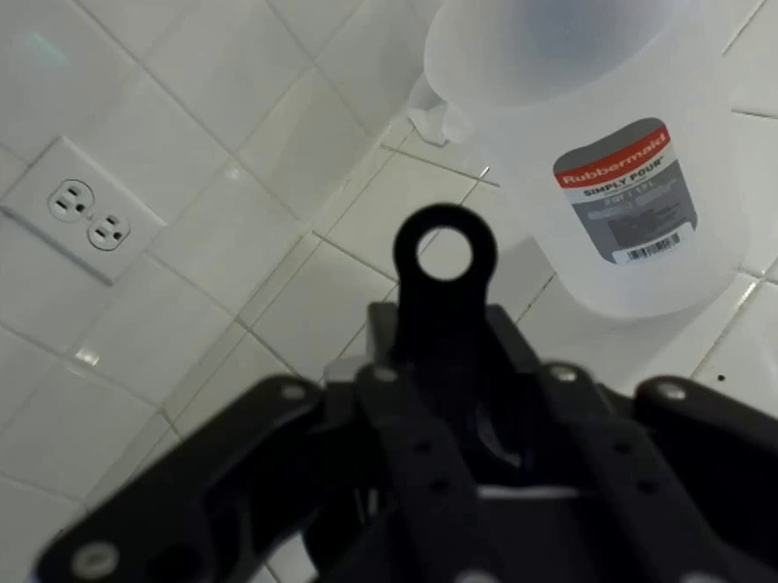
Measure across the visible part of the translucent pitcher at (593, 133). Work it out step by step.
Real span ≈ 12.1 cm
Edges: (476, 144), (726, 122)
Span in pixels = √((726 − 476)² + (144 − 122)²) = 251 px
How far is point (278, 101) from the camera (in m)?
0.570
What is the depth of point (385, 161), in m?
0.634
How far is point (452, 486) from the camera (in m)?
0.088
